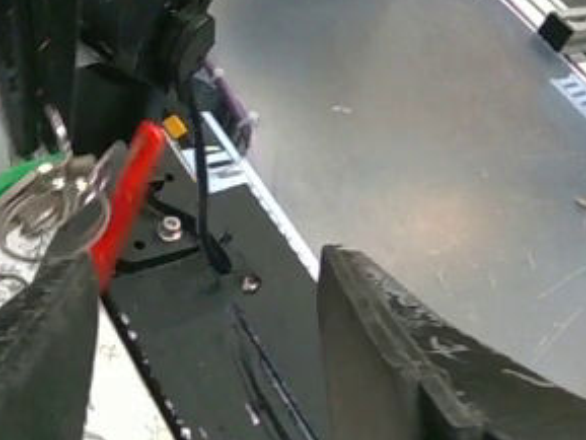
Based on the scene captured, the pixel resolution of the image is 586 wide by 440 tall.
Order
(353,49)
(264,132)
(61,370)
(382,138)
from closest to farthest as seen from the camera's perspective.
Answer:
(61,370)
(264,132)
(382,138)
(353,49)

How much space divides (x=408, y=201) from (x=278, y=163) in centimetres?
9.2

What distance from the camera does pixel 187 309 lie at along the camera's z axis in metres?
0.461

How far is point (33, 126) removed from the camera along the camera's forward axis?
0.162 metres

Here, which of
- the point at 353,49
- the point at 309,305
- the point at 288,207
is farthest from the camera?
the point at 353,49

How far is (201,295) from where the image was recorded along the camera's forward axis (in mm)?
471

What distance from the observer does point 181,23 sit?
0.414 metres

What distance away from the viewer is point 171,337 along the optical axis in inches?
17.59

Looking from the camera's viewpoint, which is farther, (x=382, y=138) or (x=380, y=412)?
(x=382, y=138)

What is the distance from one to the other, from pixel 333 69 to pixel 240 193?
0.169m

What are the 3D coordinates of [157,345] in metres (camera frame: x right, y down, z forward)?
(-0.069, 0.063, 0.441)

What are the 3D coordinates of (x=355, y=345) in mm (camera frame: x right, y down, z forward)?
(7, 15, 110)

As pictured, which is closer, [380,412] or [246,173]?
[380,412]

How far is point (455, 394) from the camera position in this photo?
86 mm

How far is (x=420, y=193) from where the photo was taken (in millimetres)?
596

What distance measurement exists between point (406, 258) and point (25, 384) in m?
0.466

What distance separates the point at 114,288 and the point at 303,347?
0.343 ft

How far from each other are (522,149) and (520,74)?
10.3 centimetres

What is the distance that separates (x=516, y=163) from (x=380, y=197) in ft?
0.456

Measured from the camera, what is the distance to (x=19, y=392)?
0.302 ft

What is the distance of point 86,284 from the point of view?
0.439 ft

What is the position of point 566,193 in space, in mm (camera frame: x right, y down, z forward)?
(199, -20, 658)

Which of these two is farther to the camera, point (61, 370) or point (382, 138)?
point (382, 138)
